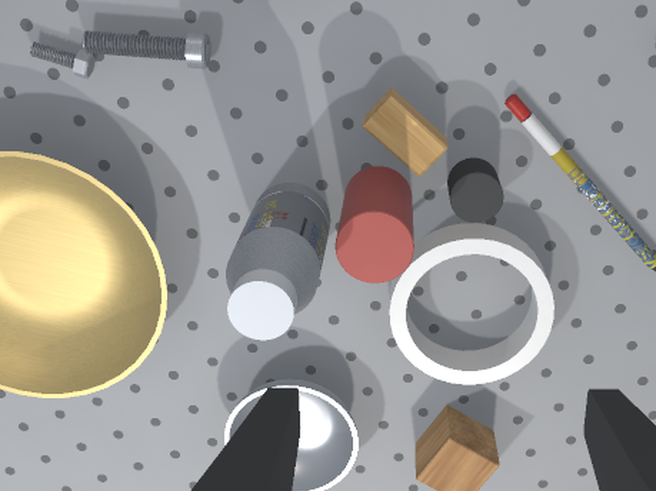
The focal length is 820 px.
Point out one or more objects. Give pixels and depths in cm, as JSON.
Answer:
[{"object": "cylinder", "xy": [376, 226], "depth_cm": 39.6}, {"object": "bottle", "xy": [277, 260], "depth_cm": 38.5}, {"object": "pen", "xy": [583, 183], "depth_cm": 44.6}, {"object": "bolt", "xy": [152, 46], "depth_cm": 43.2}, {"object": "block", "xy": [405, 132], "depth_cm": 42.6}]

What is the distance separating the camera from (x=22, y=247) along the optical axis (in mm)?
494

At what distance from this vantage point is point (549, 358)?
49.9cm

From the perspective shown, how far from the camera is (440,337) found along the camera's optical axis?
1.639ft

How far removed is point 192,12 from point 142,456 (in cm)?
29.1

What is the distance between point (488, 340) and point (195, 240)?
187 mm

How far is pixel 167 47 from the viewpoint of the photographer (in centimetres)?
43.1

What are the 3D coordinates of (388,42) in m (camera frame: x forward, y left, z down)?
(0.433, -0.032, -0.108)

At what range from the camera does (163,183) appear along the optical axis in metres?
0.475

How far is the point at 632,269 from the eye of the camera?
0.471 metres

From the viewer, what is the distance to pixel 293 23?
43.4 centimetres

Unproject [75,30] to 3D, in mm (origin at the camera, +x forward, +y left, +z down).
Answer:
(445, 133, -113)

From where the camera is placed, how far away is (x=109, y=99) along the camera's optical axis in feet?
1.504
